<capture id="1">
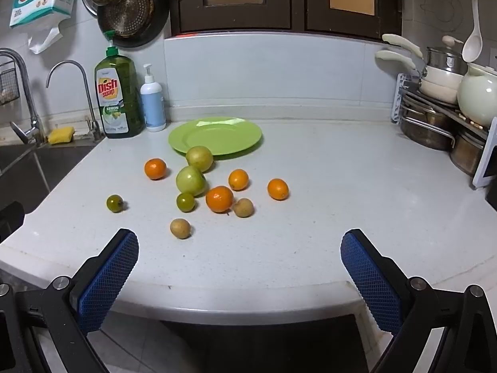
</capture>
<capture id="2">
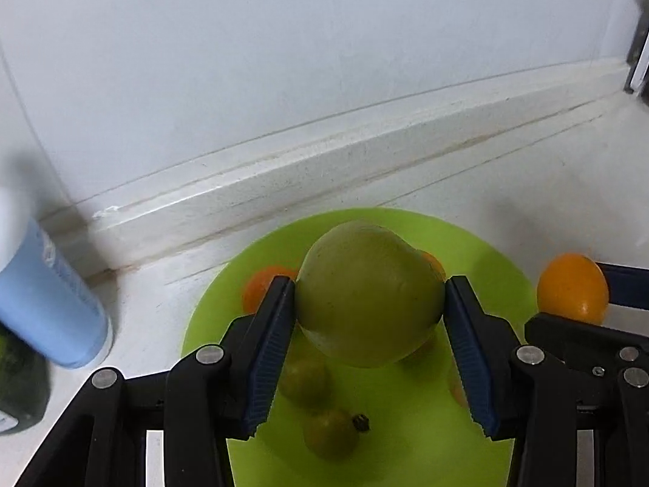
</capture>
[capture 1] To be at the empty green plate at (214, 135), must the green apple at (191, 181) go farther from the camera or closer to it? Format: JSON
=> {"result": "farther"}
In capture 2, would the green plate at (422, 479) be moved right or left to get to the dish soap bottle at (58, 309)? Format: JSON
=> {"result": "left"}
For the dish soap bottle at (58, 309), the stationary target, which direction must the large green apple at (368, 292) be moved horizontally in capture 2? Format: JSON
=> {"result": "left"}
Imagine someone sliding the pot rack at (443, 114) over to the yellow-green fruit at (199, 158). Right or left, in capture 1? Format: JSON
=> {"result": "left"}
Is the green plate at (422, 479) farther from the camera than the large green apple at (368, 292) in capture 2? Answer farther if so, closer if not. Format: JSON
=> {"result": "farther"}
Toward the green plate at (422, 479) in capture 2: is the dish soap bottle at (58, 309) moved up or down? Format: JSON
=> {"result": "down"}
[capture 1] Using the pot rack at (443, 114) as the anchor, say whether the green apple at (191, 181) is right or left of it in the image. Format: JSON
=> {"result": "left"}
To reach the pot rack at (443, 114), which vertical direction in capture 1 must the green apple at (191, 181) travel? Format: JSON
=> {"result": "up"}
